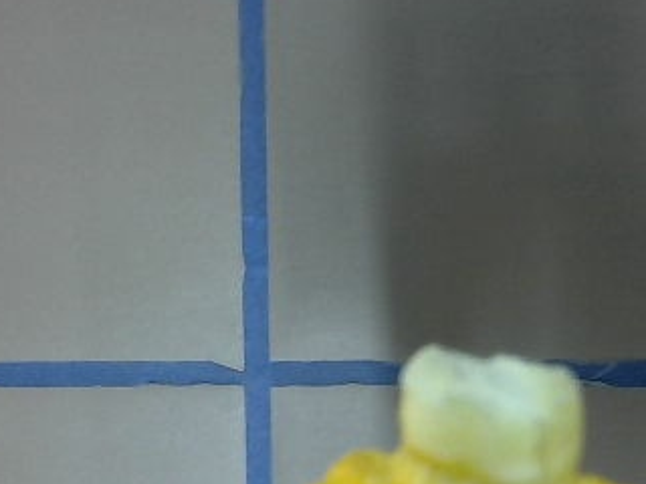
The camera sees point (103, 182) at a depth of 36.4cm.
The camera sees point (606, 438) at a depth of 35.6cm.
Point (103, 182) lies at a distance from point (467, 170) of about 13.9cm.
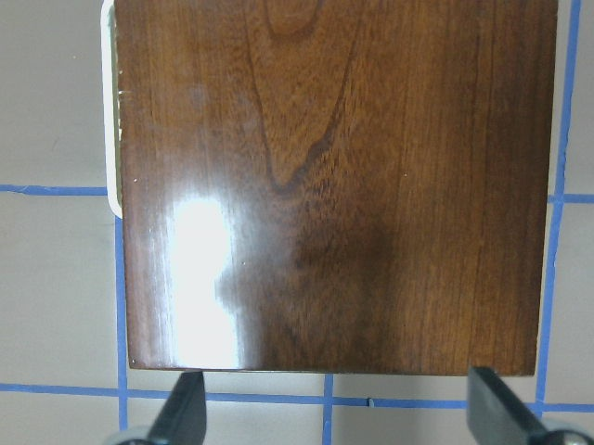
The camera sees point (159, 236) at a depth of 26.9cm.
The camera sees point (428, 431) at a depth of 49.9cm.
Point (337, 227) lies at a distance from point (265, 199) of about 4.8cm.
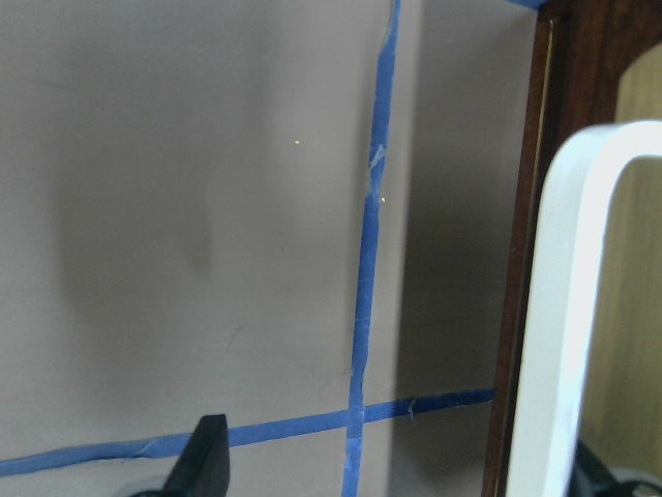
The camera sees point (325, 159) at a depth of 23.8cm.
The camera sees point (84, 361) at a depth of 20.5cm.
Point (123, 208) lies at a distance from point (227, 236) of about 4.5cm.
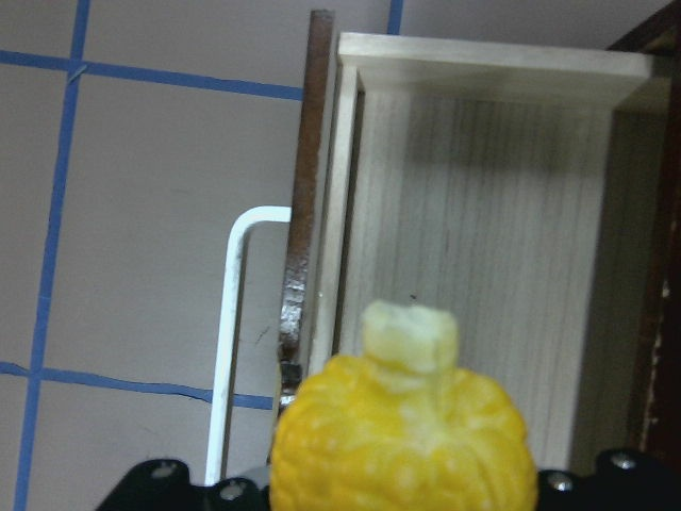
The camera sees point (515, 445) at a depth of 11.1cm.
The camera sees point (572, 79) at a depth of 22.0cm.
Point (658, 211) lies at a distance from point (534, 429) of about 14.0cm.
